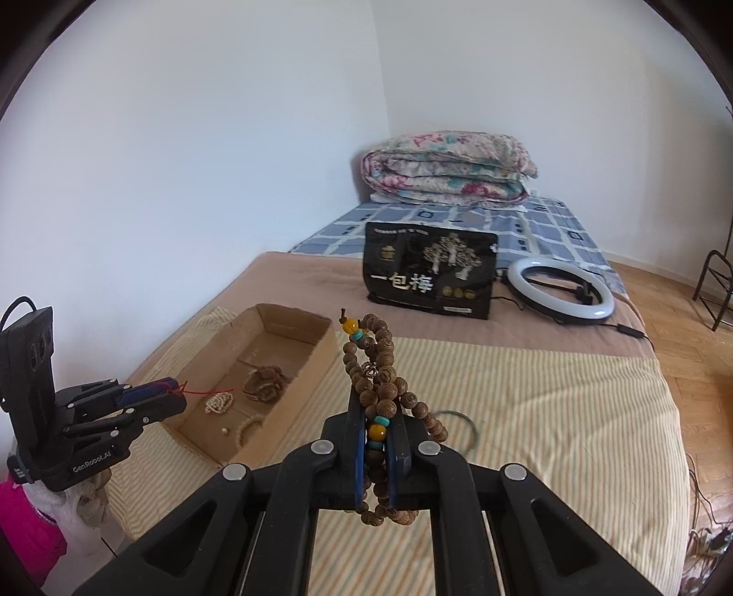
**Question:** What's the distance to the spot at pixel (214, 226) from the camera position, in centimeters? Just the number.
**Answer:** 60.2

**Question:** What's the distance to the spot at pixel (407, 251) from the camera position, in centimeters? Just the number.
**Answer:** 47.5

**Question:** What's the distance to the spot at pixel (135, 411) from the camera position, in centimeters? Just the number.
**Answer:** 14.2

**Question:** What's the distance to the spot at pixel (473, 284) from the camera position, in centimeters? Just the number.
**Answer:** 43.7

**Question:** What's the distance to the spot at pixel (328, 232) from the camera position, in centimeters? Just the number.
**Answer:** 96.7

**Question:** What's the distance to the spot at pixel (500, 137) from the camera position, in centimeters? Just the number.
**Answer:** 85.7

